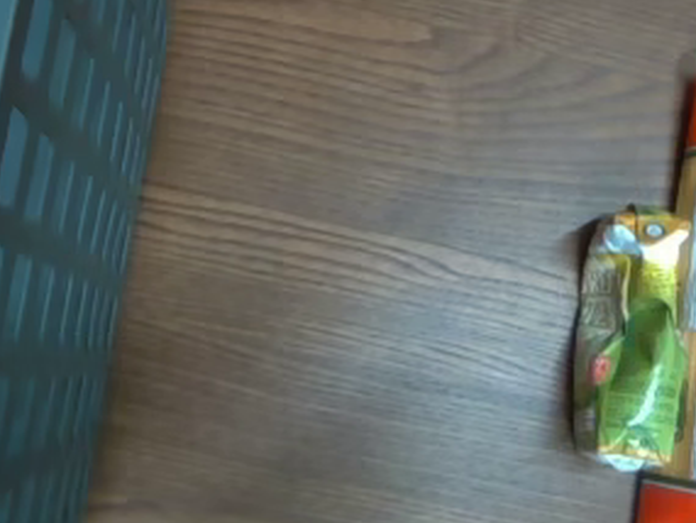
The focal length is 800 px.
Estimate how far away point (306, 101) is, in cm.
44.1
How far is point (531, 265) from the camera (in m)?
0.445
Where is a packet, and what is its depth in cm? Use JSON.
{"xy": [631, 360], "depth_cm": 39.1}
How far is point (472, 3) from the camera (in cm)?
45.6
